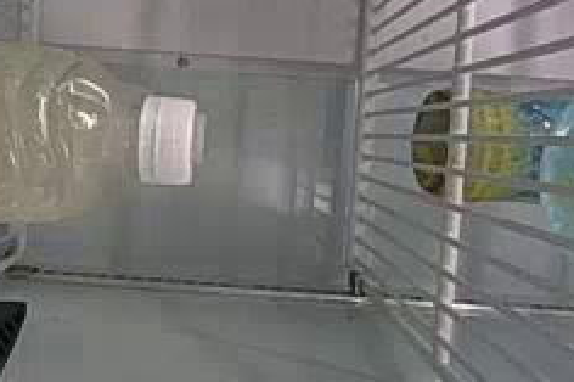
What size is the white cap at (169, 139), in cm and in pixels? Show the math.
Real span ≈ 2.9 cm
Opposite edges: (169, 98), (169, 183)
Span in the image = 183 - 98 = 85 px
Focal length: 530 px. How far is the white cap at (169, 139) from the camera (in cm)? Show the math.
Distance from the camera = focal length · real span / span in the image = 530 · 2.9 / 85 = 18.1 cm
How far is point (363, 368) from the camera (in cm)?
29.6
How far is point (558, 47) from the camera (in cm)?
19.7
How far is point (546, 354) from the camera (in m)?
0.338
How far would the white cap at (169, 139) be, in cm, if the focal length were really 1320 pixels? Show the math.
Distance from the camera = focal length · real span / span in the image = 1320 · 2.9 / 85 = 45.0 cm
